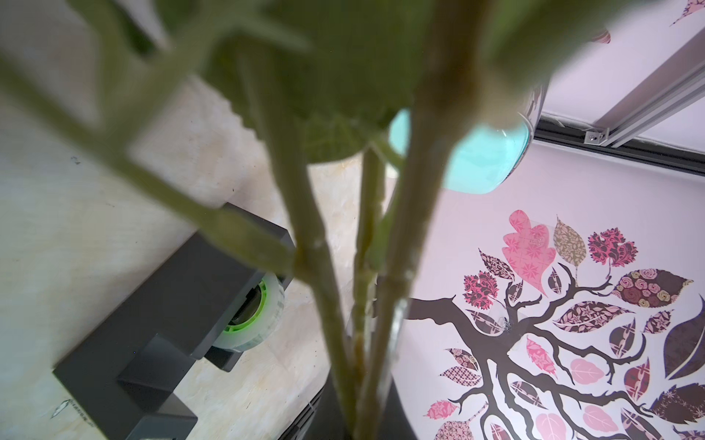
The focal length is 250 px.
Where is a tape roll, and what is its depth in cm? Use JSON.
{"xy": [253, 324], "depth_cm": 14.2}
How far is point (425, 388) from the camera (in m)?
0.617
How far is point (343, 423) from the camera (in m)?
0.061
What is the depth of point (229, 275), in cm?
14.8
